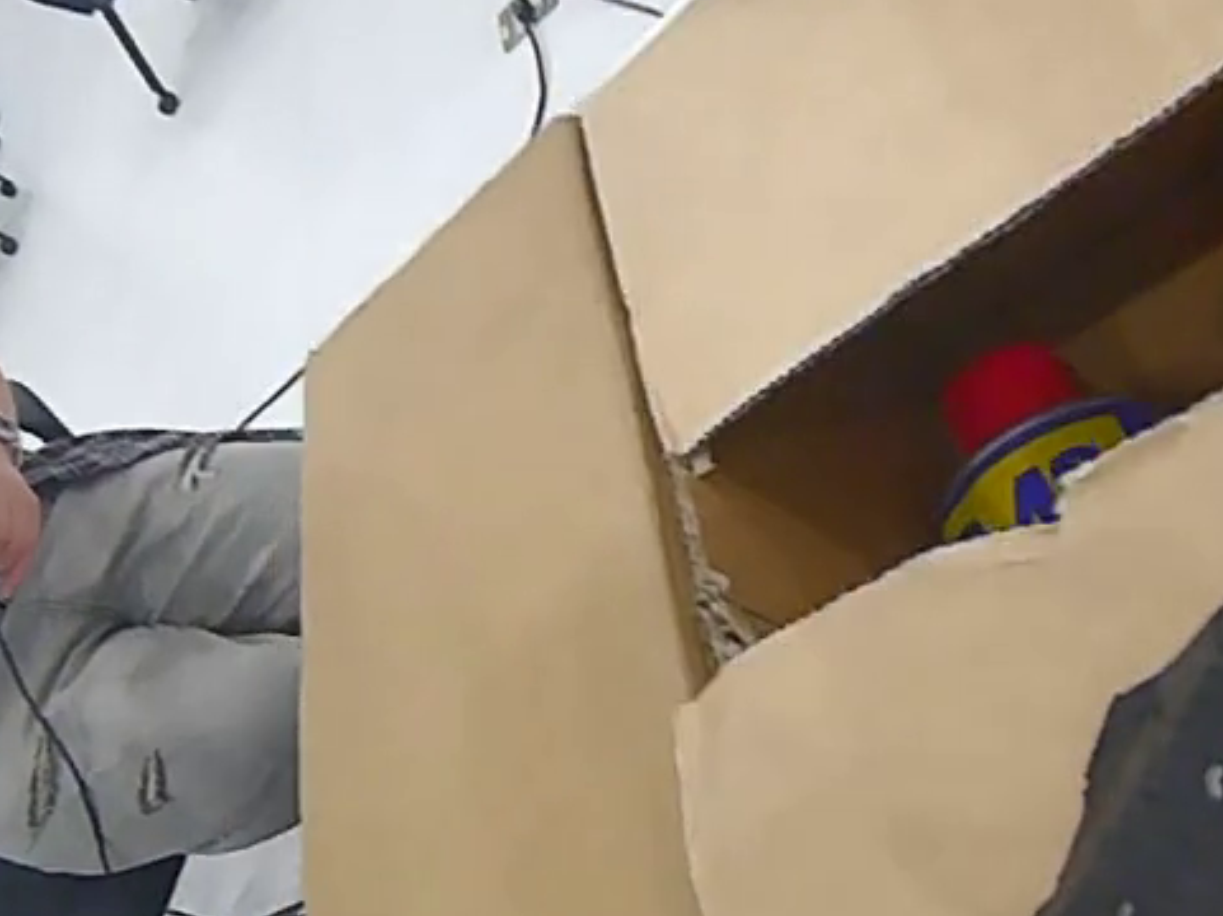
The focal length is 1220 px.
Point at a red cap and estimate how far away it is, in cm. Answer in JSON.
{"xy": [997, 388], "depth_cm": 32.6}
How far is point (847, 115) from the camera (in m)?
0.242
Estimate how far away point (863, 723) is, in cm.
19.4
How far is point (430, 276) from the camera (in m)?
0.351
